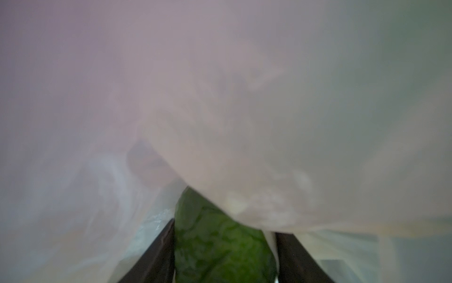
### Give the depth of the bumpy green fruit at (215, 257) relative to the camera. I need it in centimeters. Digits only.
7.1

### How far sideways must you move the gripper to be aligned with the bumpy green fruit? I need it in centimeters. Digits only. Use signs: + is right.
-0.3

